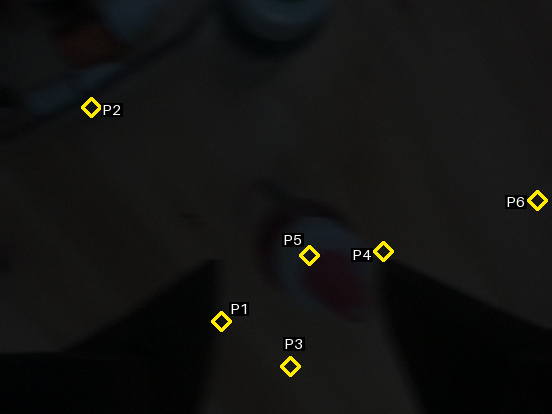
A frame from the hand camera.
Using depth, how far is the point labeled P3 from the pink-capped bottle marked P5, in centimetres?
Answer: 14.4 cm
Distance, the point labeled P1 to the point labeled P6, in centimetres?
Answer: 21.0 cm
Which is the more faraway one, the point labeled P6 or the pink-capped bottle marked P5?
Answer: the point labeled P6
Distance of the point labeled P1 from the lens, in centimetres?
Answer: 21.4 cm
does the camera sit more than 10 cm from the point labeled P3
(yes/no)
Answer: yes
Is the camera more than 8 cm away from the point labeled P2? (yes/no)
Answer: yes
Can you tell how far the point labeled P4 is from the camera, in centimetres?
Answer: 22.5 cm
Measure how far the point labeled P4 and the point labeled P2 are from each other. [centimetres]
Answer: 17.8 cm
